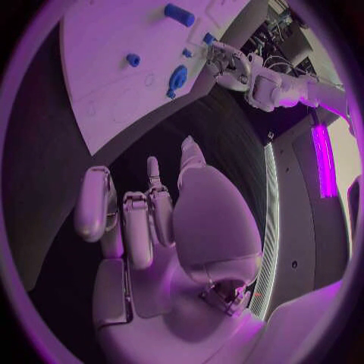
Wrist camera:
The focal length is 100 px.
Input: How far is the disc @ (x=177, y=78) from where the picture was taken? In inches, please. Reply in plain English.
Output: The range from the camera to the disc @ (x=177, y=78) is 8.1 in.
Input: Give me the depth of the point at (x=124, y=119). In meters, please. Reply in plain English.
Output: The point at (x=124, y=119) is at a depth of 0.179 m.
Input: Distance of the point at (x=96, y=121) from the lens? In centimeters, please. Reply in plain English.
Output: Measured from the camera, the point at (x=96, y=121) is 11.8 cm away.
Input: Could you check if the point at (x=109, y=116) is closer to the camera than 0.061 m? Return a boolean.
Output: False
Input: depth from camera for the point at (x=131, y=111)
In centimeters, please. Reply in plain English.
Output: In camera coordinates, the point at (x=131, y=111) has a depth of 18.2 cm.
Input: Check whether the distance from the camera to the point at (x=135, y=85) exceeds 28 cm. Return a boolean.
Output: False
